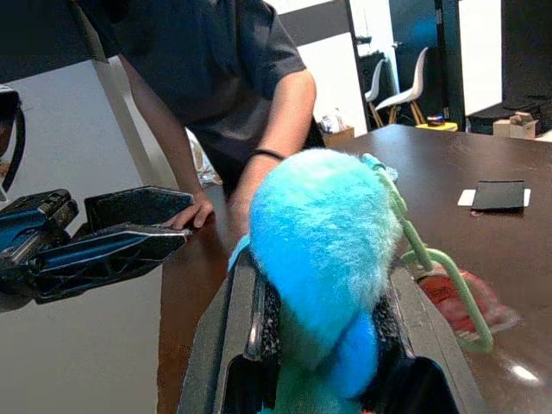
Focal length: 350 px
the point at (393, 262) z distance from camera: 87 mm
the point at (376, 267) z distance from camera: 77 mm
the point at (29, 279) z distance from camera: 169 mm
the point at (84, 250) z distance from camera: 172 mm
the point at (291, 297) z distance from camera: 78 mm
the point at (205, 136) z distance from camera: 857 mm
